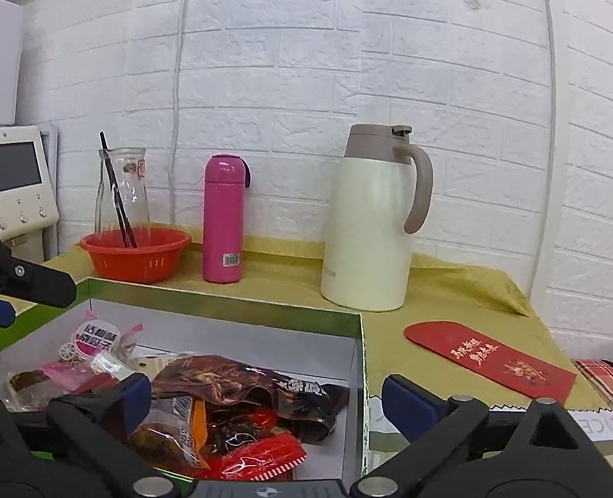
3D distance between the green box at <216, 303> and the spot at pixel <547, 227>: 56.2 centimeters.
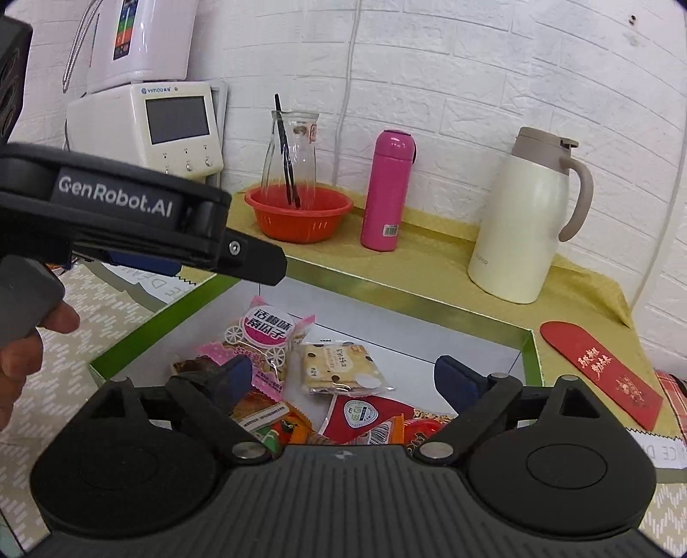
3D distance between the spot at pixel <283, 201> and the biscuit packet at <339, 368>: 34.7 centimeters.
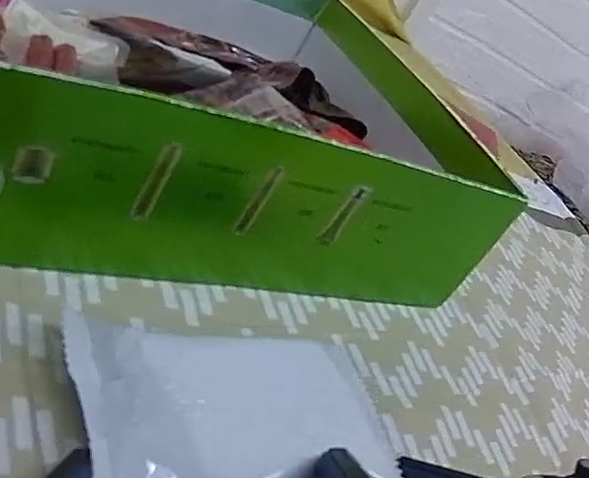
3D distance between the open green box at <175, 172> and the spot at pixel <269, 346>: 5.8 centimeters.
